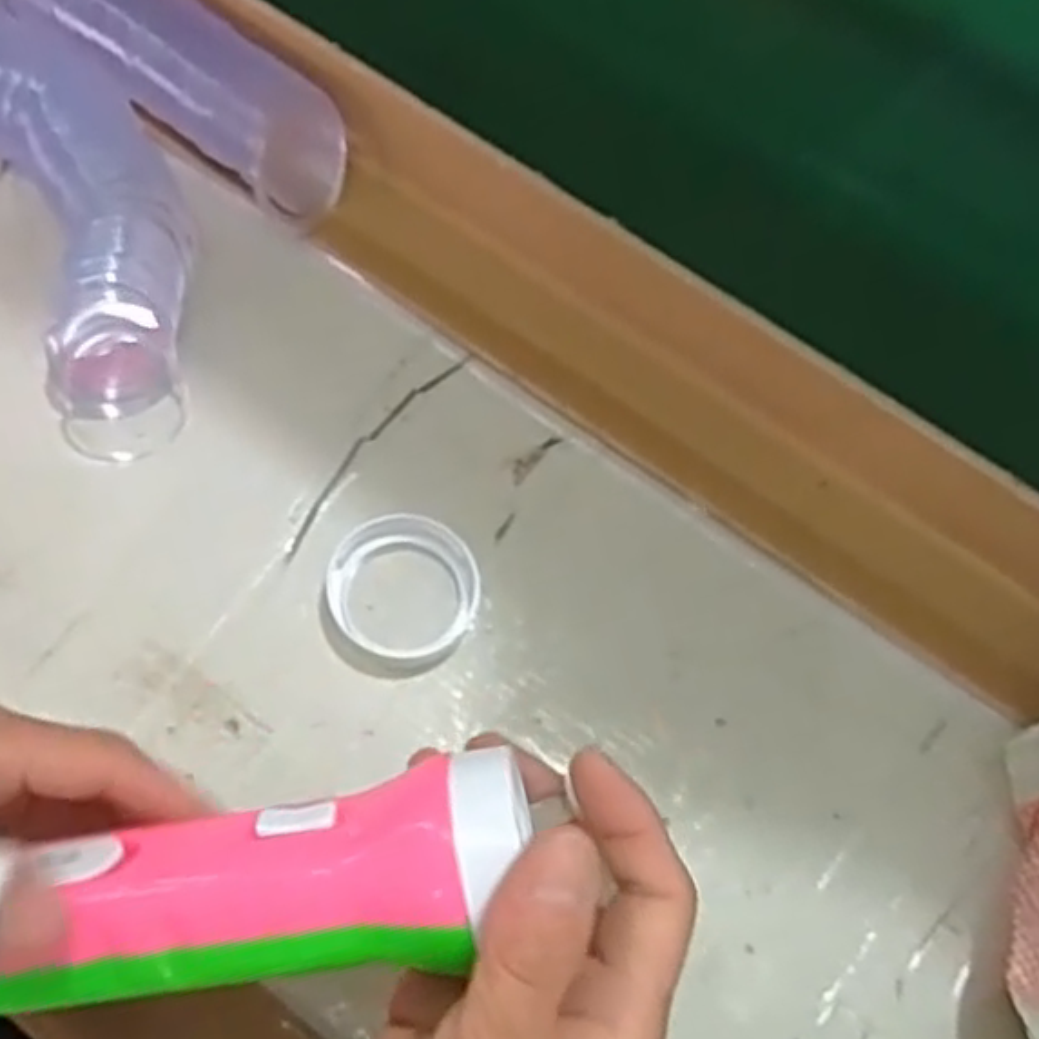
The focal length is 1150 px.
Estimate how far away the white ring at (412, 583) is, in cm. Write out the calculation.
Opposite edges: (320, 600), (484, 600)
Physical size ≈ 5.9 cm
Size in the image = 484 - 320 = 164 px
Distance from the camera = focal length * physical size / size in the image = 1150 * 5.9 / 164 = 41.4 cm
